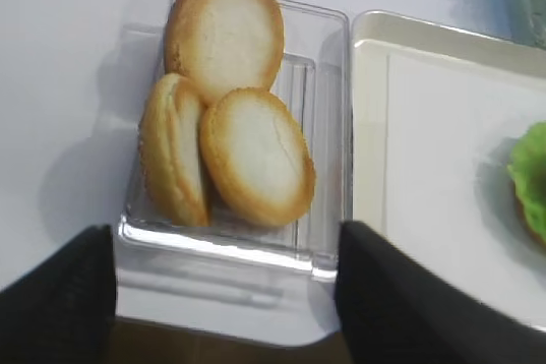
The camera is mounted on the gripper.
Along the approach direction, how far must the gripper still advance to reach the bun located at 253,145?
The bun located at 253,145 is 19.7 centimeters ahead.
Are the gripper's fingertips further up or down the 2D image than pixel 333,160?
The gripper's fingertips are further down in the 2D image.
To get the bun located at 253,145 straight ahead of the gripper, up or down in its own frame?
Go down.
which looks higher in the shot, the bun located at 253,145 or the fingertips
The bun located at 253,145 is higher in the shot.
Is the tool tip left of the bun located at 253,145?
Yes.
